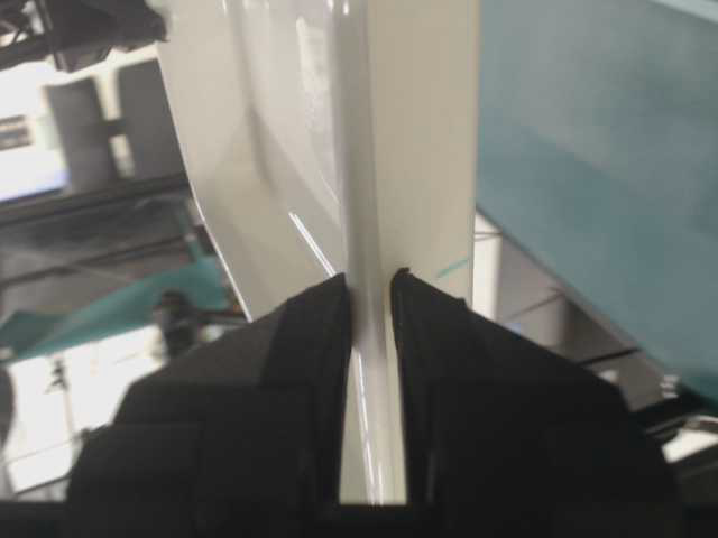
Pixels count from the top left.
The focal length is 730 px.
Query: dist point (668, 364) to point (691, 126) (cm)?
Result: 21.2
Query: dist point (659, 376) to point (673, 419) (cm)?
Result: 4.2
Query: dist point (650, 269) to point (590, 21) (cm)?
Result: 21.4
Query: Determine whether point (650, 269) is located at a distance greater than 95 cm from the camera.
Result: no
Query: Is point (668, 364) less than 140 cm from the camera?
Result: yes
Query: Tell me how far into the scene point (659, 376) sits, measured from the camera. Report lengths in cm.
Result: 65.8
